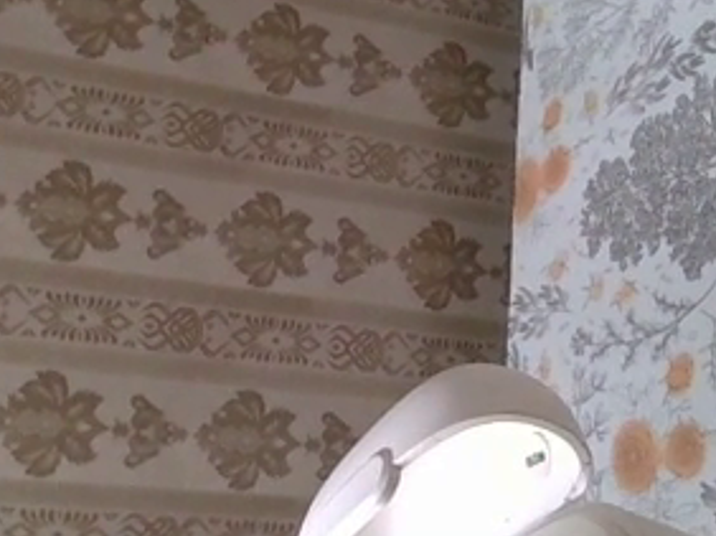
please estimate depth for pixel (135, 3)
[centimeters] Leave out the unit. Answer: 69.7
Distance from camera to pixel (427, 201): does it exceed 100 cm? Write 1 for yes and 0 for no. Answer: 0
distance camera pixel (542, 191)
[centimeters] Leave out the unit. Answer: 66.2
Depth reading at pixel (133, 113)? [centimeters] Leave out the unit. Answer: 68.7
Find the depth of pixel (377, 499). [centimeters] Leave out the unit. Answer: 10.7
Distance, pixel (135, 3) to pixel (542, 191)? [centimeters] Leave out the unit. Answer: 31.0
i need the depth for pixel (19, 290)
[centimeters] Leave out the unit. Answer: 64.3
